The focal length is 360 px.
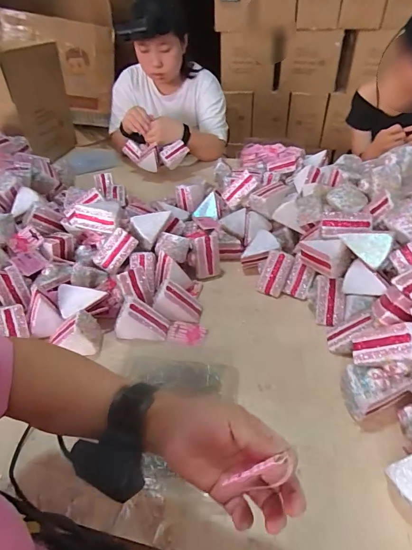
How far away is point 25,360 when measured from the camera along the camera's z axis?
38.1 centimetres

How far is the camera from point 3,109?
4.352 ft

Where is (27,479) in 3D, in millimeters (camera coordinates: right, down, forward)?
(-238, 272, 484)

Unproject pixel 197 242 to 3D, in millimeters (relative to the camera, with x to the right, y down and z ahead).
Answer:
(-18, -69, 781)

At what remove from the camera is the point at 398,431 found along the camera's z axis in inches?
20.56

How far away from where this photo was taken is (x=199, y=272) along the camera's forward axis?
79.8 centimetres

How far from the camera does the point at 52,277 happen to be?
0.758 m

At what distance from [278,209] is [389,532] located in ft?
2.043

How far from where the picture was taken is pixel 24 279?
29.15 inches

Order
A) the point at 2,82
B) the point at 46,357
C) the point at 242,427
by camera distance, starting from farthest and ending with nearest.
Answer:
the point at 2,82
the point at 46,357
the point at 242,427

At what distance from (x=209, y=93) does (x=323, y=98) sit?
125.2 cm

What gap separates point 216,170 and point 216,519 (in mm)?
1027

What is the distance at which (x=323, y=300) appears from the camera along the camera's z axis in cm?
69.3

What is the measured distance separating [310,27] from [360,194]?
2.005m

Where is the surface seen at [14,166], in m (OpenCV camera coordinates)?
(-0.518, -0.292, 0.981)

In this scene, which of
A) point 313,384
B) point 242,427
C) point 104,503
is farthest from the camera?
point 313,384

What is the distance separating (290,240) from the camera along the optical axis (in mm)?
855

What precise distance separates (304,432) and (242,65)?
248.9 cm

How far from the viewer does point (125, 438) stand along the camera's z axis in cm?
34.2

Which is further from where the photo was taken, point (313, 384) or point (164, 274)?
point (164, 274)

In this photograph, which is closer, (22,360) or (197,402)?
(197,402)

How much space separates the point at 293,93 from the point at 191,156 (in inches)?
54.31

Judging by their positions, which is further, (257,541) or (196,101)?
(196,101)
